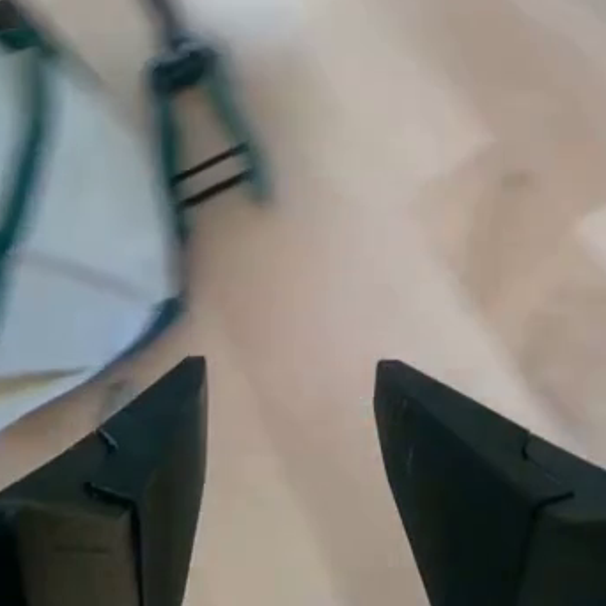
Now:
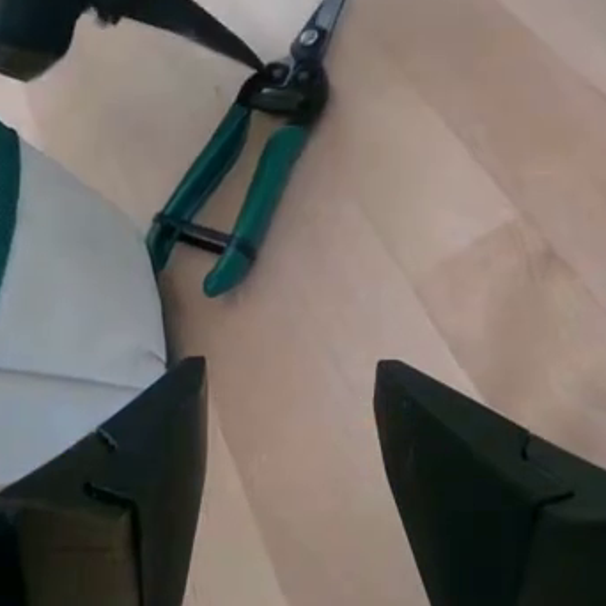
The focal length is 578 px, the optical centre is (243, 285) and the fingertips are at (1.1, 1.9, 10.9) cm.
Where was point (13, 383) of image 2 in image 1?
[48, 276]
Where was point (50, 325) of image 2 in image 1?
[79, 225]
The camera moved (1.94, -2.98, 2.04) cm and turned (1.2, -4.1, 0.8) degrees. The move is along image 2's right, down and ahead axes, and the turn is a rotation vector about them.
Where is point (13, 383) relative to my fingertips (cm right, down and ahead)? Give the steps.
Same point in image 1: (48, 276)
Lens distortion: small
With the camera's turn undone = (48, 276) rotated by (-1.2, 4.1, -0.8) degrees = (93, 291)
Shift in y = 291 - 383 = -92 px
Pixels from centre = 291 - 285 = 6 px
Depth = (focal length * move down - pixels from centre * move ahead) / shift = (578 * (-2.98) - 6 * 2.04) / (-92) = (-1722.44 - 12.24) / (-92) = -1734.68 / (-92) = 18.9 cm
Right of the camera = (x - centre x) * depth / focal length = (13 - 243) * 18.9 / 578 = -7.5 cm
Down from the camera = (y - centre y) * depth / focal length = (383 - 285) * 18.9 / 578 = 3.2 cm
Offset = (right, down, depth) - fingertips = (-7.5, 3.2, 18.9) - (1.1, 1.9, 10.9) = (-8.6, 1.3, 8.0) cm
Between the fingers? no
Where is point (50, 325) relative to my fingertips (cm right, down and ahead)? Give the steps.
Same point in image 1: (79, 225)
Lens distortion: small
With the camera's turn undone = (79, 225) rotated by (-1.2, 4.1, -0.8) degrees = (122, 240)
Shift in y = 240 - 325 = -85 px
Pixels from centre = 240 - 285 = -45 px
Depth = (focal length * move down - pixels from centre * move ahead) / shift = (578 * (-2.98) - (-45) * 2.04) / (-85) = (-1722.44 - (-91.8)) / (-85) = -1630.64 / (-85) = 19.2 cm
Right of the camera = (x - centre x) * depth / focal length = (50 - 243) * 19.2 / 578 = -6.4 cm
Down from the camera = (y - centre y) * depth / focal length = (325 - 285) * 19.2 / 578 = 1.3 cm
Offset = (right, down, depth) - fingertips = (-6.4, 1.3, 19.2) - (1.1, 1.9, 10.9) = (-7.5, -0.6, 8.3) cm
Between the fingers? no
